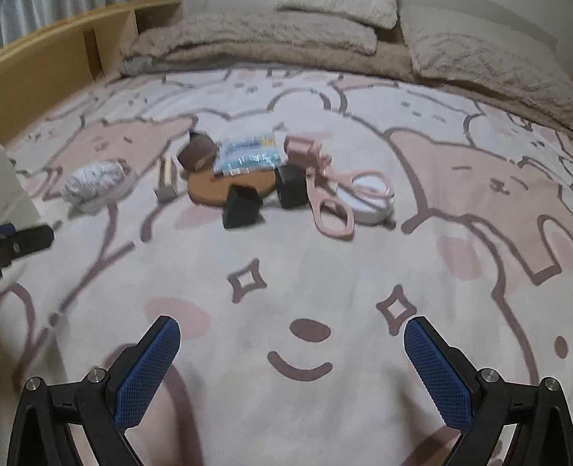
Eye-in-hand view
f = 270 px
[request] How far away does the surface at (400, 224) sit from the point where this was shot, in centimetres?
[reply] 21
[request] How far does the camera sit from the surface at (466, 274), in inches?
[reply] 7
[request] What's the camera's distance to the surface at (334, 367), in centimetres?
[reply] 13
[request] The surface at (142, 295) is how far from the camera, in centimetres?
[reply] 17
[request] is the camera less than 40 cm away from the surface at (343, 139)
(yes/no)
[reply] Yes
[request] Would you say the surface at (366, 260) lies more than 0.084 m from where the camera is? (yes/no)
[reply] Yes
